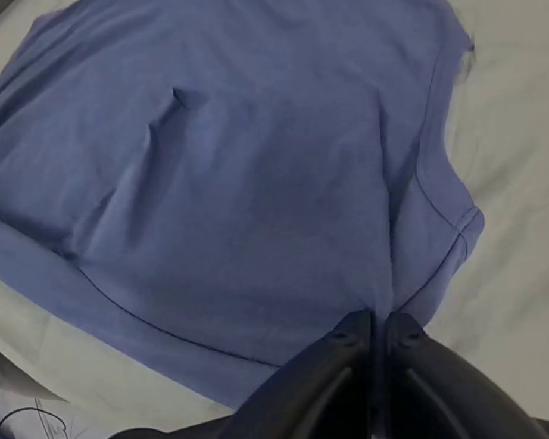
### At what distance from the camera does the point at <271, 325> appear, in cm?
17.5 cm

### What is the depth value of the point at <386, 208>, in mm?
178 mm

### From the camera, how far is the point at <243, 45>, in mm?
256 mm

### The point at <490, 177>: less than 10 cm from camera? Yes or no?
no

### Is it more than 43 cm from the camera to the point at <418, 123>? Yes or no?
no

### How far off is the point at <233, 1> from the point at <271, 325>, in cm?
28.3 cm

